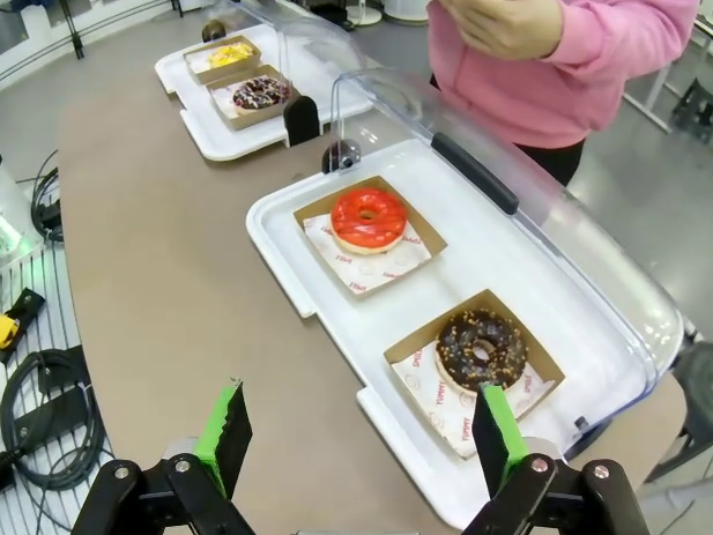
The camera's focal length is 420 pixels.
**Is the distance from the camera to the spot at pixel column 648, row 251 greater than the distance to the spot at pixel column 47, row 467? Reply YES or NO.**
YES.

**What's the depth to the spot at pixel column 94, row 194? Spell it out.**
Fifty-seven centimetres.

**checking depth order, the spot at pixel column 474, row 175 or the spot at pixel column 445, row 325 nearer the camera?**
The spot at pixel column 474, row 175.

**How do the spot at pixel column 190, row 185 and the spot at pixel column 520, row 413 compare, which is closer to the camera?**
The spot at pixel column 520, row 413.

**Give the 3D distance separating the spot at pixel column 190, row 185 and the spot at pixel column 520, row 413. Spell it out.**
Fifty-three centimetres.

